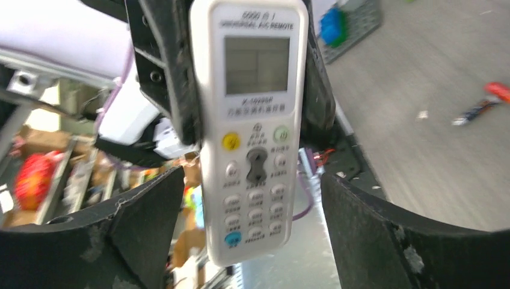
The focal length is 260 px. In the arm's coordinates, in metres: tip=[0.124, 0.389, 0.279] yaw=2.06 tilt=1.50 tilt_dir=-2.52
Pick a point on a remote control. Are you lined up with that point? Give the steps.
Remote control: at (248, 32)
Where the gripper would land, going straight down: (484, 228)
Error right in the picture ≈ 0.068 m, ignoring height (the point only appears left of the landing spot because of the viewpoint)
Error up in the picture ≈ 0.021 m
Picture right, in the arm's axes = (cos(yaw), sin(yaw)) = (cos(2.06), sin(2.06)) = (-0.470, 0.883)
Picture up, in the arm's axes = (-sin(yaw), cos(yaw)) = (-0.883, -0.470)
Move = error right * picture right + error up * picture up = 0.068 * (-0.470, 0.883) + 0.021 * (-0.883, -0.470) = (-0.051, 0.050) m
Target = tip + move = (0.124, 0.389) + (-0.051, 0.050) = (0.073, 0.439) m
Distance to move = sqrt((-0.051)^2 + 0.050^2) = 0.071 m
Lined up (within 0.02 m)? 0.071 >= 0.02, so no
